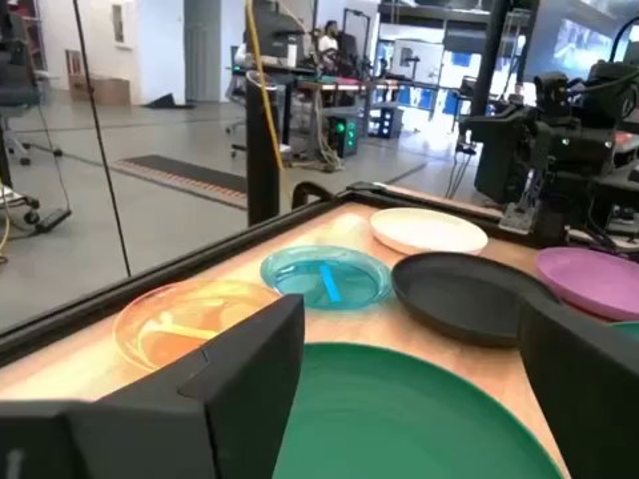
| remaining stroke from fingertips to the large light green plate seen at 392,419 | 16 cm |
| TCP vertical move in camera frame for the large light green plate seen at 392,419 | down |
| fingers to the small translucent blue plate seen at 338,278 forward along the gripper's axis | 39 cm |
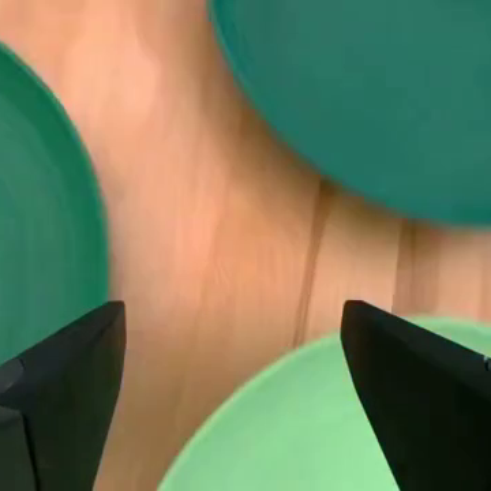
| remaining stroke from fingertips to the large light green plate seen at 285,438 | 6 cm |
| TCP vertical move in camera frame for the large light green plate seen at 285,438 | down |
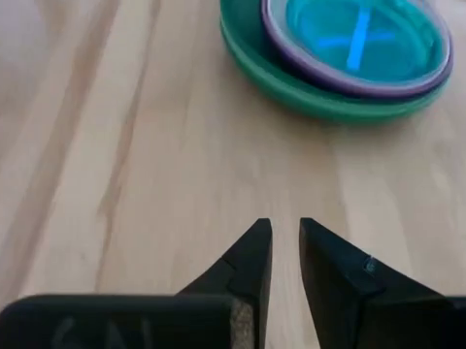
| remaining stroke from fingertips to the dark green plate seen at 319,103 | 18 cm |
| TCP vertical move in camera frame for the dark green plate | up |
